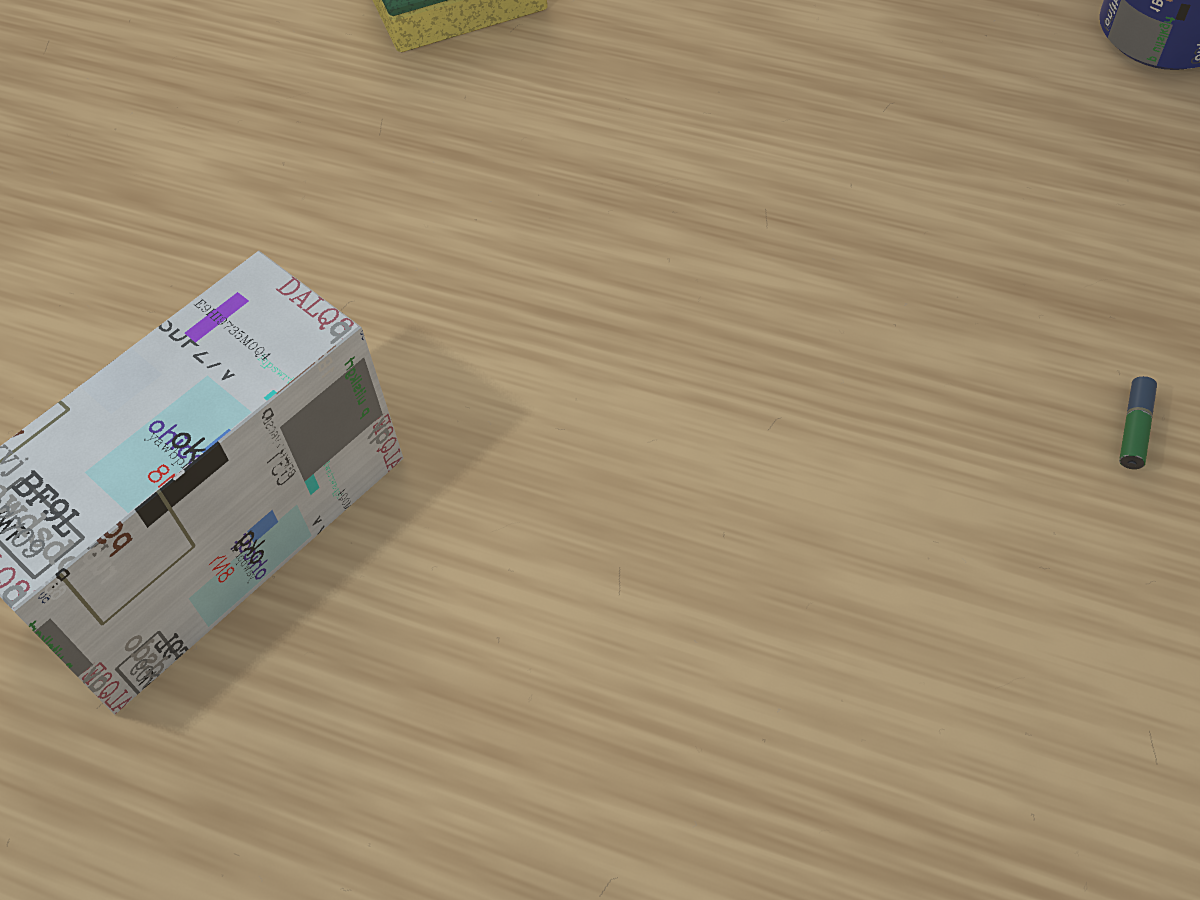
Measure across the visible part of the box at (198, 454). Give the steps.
Actual size ≈ 15.7 cm
Endpoints: (18, 615), (351, 320)
Apparent size = √((351 − 18)² + (615 − 320)²) = 445 px
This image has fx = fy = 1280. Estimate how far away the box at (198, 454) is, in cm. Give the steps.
Distance = focal length × actual size ÷ apparent size = 1280 × 15.7 ÷ 445 = 45.2 cm
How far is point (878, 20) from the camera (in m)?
0.71
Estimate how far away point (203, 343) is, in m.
0.49
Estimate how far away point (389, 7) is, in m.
0.69
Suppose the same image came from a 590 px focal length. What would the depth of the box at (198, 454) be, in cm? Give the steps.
Distance = focal length × actual size ÷ apparent size = 590 × 15.7 ÷ 445 = 20.8 cm
